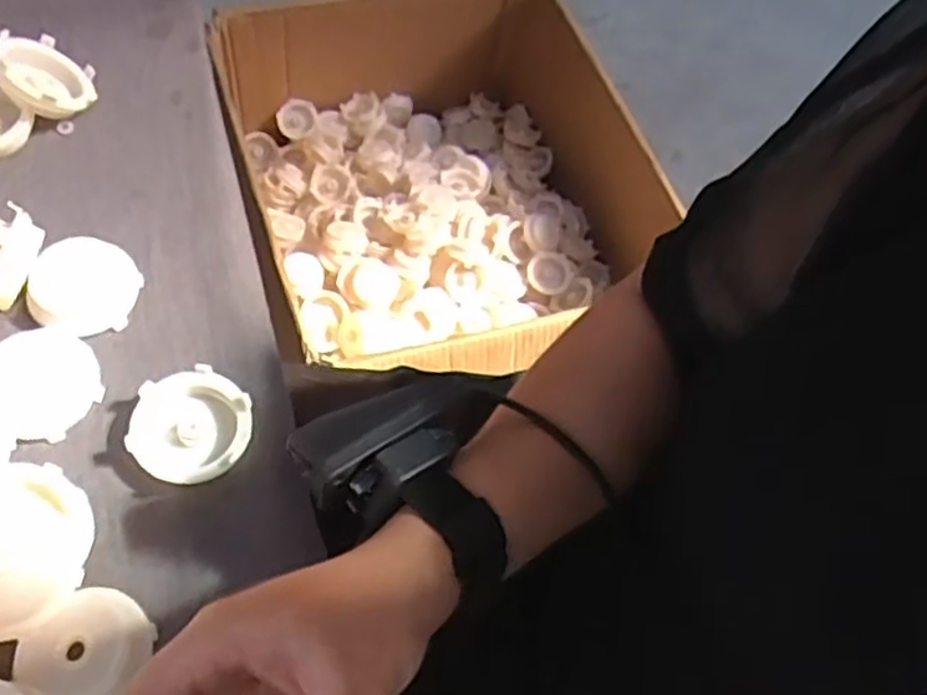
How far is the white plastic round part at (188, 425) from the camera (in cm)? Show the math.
Edge pixels: (124, 437), (252, 436)
Physical size ≈ 6.0 cm
Size in pixels = √((252 - 124)² + (437 - 436)²) = 128 px
Focal length ≈ 790 px
Depth = focal length × physical size / size in pixels = 790 × 6.0 / 128 = 37.0 cm
